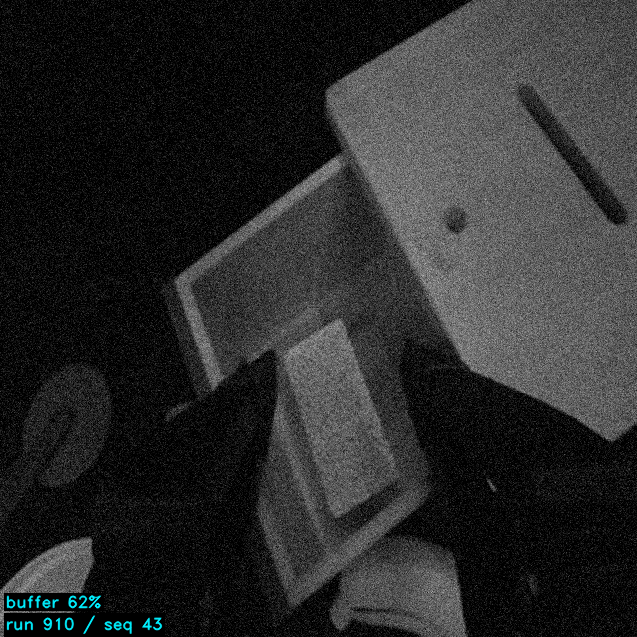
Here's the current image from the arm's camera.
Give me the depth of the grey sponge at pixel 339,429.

Around 8.1 inches.

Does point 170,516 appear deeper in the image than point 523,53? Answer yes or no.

no

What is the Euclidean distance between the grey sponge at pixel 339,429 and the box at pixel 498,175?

Roughly 4.7 inches.

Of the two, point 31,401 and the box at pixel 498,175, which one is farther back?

I think point 31,401.

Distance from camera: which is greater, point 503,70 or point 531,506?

The more distant is point 503,70.

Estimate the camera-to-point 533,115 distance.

The camera is 7.0 inches from point 533,115.

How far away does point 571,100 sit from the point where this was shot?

It's roughly 6.8 inches from the lens.

